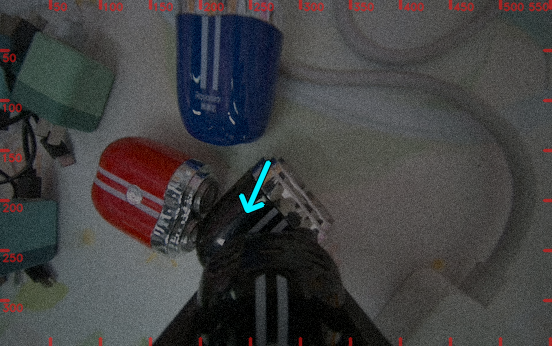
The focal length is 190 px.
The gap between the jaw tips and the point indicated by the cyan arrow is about 39 millimetres.
